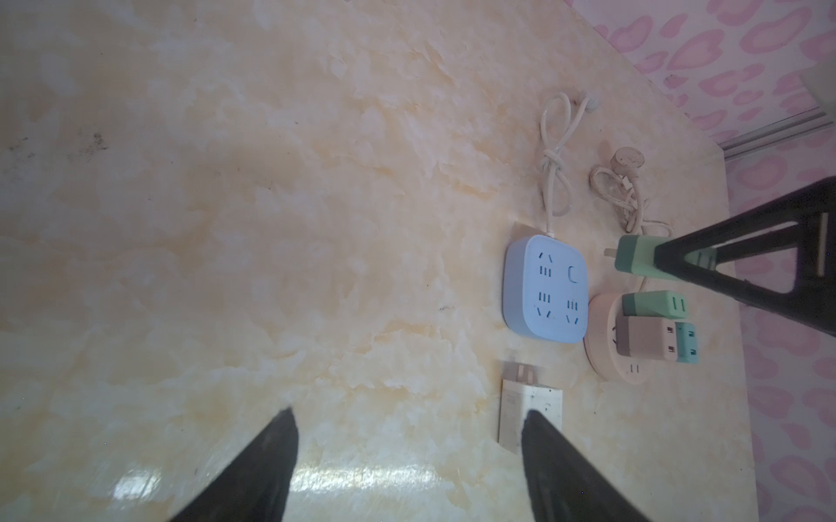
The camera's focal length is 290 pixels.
When packing items in order from the camera's right side to its left side, would the gripper be packed before the strip at <544, 289>?

No.

Which direction in the camera image, right or left, would you advise sending the gripper so it ends up farther from the white adapter at <511, 418>?

Left.

To make the green plug at <637, 258>'s bounding box enclose the white adapter at <511, 418> as well, do you extend it on the left or right side?

Left.

